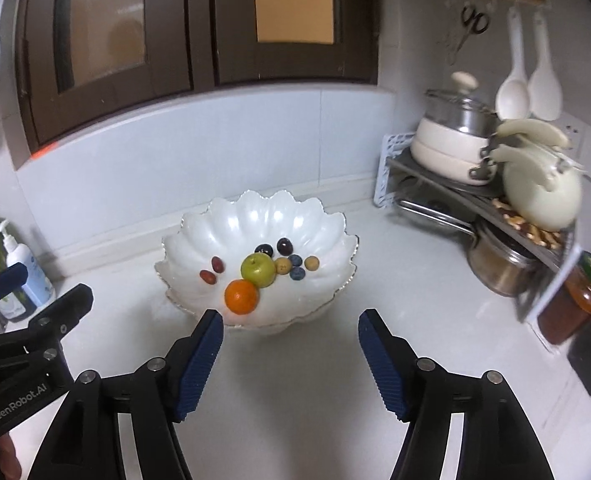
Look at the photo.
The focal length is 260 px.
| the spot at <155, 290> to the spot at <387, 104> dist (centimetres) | 57.2 |
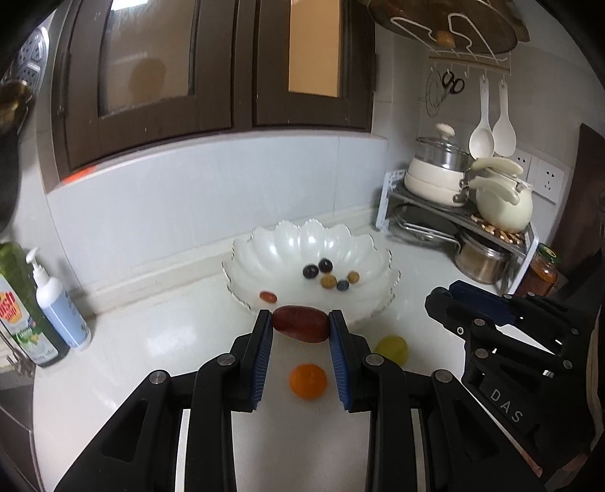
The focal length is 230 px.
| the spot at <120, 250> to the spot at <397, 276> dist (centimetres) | 47.3 |
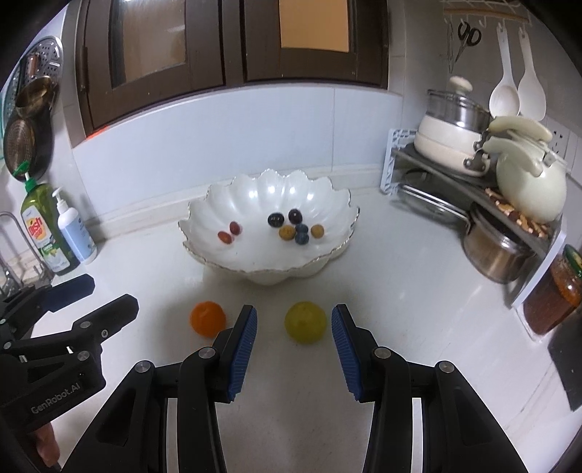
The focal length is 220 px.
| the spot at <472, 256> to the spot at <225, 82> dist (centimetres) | 60.9 |
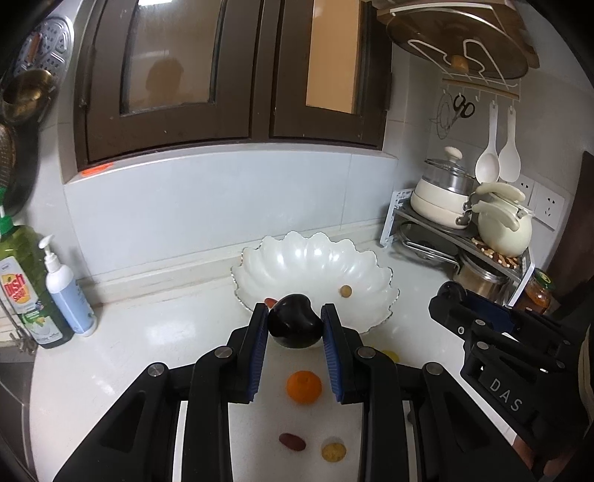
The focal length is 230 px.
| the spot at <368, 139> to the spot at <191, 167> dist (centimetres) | 47.6 |
